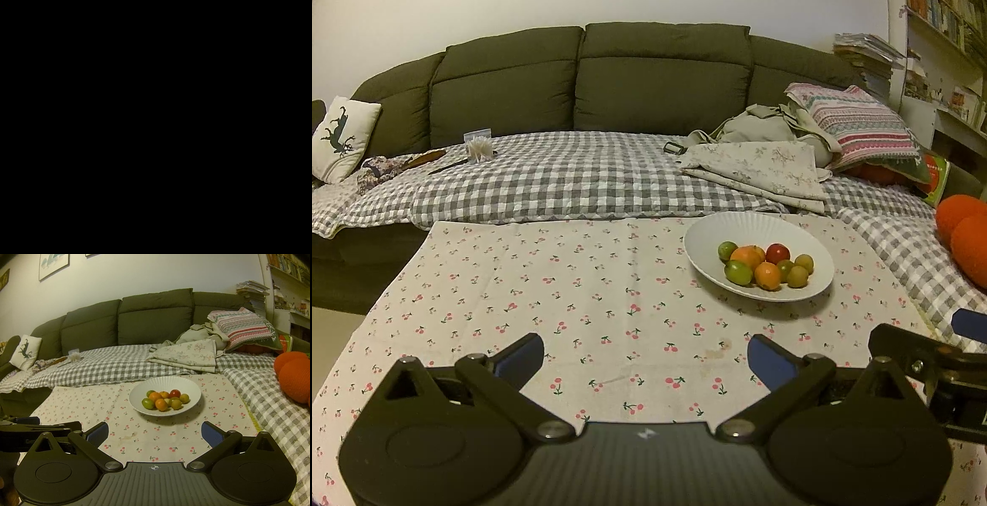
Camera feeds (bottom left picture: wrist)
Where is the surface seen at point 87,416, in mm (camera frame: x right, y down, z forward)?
(-215, 90, 420)

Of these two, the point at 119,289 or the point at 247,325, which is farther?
the point at 119,289

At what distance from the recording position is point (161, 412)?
1.218ft

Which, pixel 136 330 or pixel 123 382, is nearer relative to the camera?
pixel 123 382

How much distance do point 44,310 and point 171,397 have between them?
1871 millimetres

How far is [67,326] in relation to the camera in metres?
1.091

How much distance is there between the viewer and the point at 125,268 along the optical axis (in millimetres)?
1020

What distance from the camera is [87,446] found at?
0.069 meters

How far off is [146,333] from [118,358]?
1.321ft

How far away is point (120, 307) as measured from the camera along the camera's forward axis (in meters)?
1.059

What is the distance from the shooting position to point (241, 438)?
0.249 ft

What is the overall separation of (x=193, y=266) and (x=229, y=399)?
1317 millimetres

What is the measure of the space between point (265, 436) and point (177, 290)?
1.228 m

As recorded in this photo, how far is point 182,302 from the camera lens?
3.046 ft

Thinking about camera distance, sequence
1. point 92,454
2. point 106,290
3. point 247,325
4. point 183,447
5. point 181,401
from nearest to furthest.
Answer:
1. point 92,454
2. point 183,447
3. point 181,401
4. point 247,325
5. point 106,290

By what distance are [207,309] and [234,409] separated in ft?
2.929

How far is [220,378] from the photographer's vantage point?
0.487 metres

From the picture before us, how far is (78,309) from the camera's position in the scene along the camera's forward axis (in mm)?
1114

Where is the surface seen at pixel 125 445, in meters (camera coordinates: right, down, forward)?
(-0.069, 0.132, 0.311)

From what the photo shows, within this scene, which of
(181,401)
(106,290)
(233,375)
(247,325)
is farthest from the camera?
(106,290)

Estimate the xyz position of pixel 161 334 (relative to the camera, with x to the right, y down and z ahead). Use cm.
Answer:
(4.0, -38.5, 98.6)

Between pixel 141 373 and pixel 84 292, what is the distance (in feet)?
4.125

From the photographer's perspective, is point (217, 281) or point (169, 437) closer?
point (169, 437)
